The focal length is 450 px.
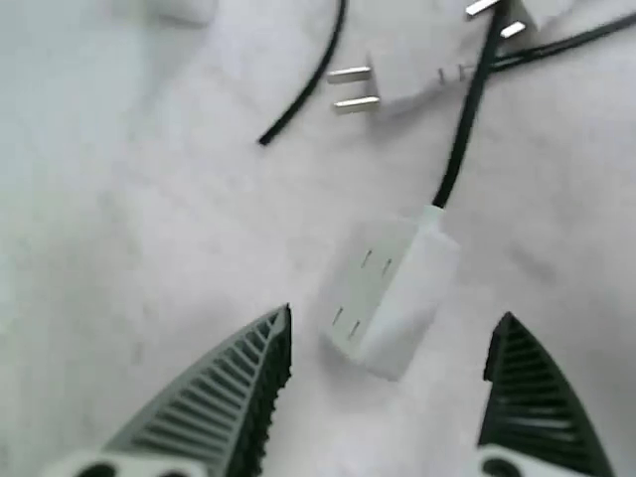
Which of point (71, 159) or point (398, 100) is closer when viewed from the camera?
point (398, 100)

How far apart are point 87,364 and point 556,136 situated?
195 mm

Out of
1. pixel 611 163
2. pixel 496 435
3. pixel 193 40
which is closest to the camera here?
pixel 496 435

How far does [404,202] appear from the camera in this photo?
0.530 ft

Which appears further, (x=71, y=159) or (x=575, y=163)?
(x=71, y=159)

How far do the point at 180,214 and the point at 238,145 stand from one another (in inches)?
1.39

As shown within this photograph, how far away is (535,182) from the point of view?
0.506 feet

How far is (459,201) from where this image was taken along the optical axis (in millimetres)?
158

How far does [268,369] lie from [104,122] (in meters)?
0.135

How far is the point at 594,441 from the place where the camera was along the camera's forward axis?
8.1 cm

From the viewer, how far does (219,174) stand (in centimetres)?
17.5

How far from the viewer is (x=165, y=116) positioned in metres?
0.179

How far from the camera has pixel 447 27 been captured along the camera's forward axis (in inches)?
6.34

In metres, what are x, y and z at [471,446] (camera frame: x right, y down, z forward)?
(0.052, 0.070, 0.154)

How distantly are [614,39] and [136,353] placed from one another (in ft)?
0.680

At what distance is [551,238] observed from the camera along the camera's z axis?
0.500 ft

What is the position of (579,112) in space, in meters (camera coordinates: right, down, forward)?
(0.089, -0.043, 0.153)
